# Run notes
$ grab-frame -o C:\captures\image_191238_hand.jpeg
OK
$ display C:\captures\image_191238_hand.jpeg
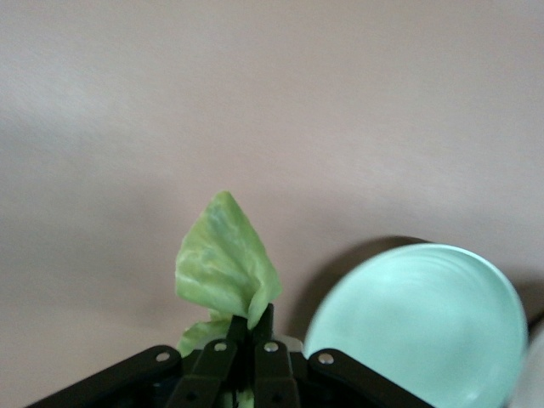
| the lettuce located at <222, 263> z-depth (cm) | 13.3 |
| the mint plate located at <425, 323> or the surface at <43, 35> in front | surface at <43, 35> |
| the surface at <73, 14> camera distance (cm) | 22.6 |
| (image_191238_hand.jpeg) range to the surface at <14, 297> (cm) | 24.8 |
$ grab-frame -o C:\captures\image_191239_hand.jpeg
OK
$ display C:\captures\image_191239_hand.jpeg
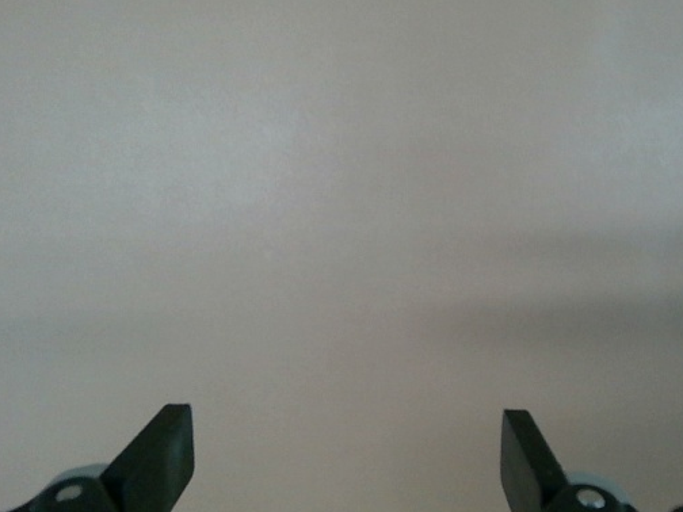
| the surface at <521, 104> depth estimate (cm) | 50.2 |
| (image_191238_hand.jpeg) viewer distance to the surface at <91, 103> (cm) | 23.6 |
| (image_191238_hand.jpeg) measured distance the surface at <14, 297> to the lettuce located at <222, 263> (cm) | 21.6 |
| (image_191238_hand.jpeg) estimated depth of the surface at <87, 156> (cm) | 24.1 |
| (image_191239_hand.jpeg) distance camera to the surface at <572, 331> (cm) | 52.2 |
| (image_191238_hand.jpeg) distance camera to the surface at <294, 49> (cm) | 24.8 |
